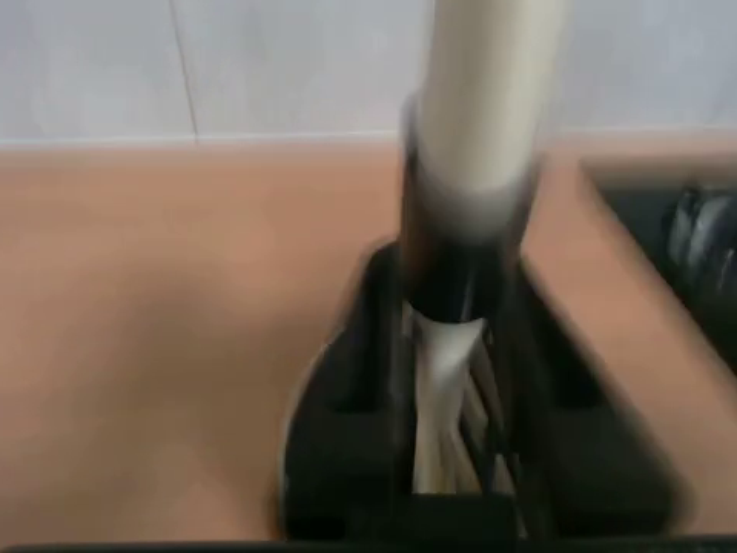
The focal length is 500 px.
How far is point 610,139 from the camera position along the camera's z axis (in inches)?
29.92

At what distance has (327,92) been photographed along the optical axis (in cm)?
65.5

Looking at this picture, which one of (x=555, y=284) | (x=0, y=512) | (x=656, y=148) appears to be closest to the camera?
(x=0, y=512)

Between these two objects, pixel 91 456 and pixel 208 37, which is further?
pixel 208 37

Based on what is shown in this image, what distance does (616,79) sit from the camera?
72.1 cm

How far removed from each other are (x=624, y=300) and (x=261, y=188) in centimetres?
43.7

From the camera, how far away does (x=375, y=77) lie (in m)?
0.652

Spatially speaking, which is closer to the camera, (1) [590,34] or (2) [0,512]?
(2) [0,512]

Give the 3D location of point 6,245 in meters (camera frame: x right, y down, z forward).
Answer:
(-0.333, -0.029, 0.487)

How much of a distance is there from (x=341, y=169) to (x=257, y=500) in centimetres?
39.6

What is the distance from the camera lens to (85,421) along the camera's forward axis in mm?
388

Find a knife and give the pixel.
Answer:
(478, 106)

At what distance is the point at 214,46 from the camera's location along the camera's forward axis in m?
0.586

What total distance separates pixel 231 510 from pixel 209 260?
0.242 meters

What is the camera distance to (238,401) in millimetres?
413

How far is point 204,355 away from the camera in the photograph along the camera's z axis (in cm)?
43.7

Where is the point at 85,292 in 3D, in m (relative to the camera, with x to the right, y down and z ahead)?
(-0.250, 0.015, 0.462)

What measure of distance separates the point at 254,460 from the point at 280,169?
35.3 cm
